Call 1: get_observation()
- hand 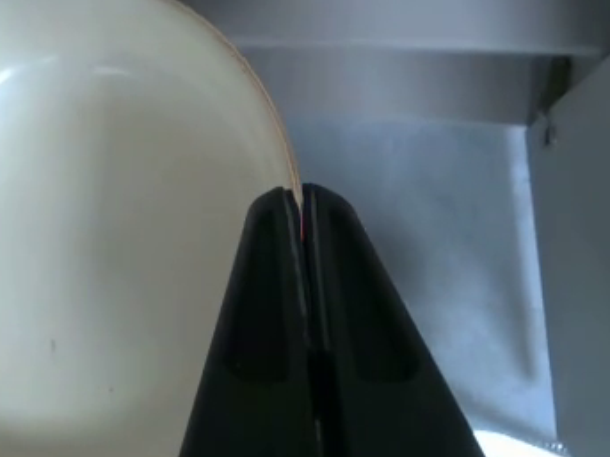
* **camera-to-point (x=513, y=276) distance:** 89.4 cm
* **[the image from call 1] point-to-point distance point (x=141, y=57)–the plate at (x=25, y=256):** 7.6 cm
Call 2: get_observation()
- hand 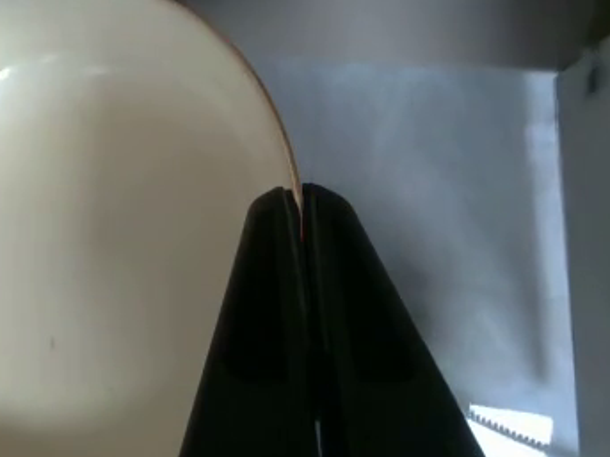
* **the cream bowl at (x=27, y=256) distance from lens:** 17.5 cm
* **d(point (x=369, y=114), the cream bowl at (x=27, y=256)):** 63.0 cm
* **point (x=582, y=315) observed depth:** 59.2 cm
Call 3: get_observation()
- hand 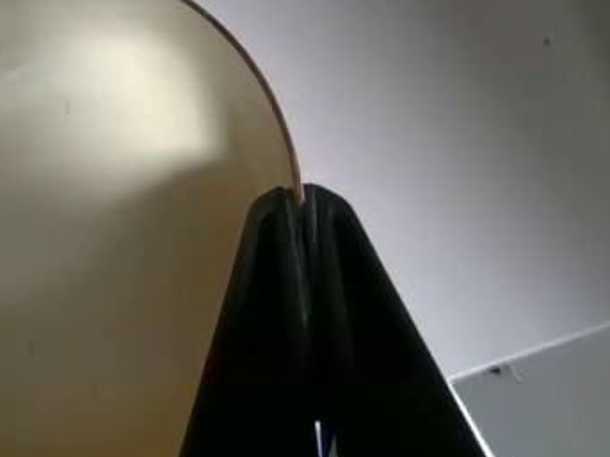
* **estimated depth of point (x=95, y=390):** 15.4 cm
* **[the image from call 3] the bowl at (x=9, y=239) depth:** 15.7 cm
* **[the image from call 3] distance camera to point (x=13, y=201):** 15.8 cm
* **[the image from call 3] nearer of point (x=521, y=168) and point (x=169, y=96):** point (x=169, y=96)
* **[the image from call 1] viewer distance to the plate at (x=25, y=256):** 18.6 cm
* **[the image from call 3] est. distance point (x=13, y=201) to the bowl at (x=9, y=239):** 1.1 cm
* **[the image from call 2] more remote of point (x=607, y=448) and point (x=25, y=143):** point (x=607, y=448)
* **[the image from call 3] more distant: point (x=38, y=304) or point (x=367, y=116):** point (x=367, y=116)
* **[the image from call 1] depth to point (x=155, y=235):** 17.9 cm
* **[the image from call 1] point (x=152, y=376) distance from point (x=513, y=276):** 80.0 cm
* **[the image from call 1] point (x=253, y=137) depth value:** 15.6 cm
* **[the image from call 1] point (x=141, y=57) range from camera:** 17.4 cm
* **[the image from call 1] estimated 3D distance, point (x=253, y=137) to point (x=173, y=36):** 3.9 cm
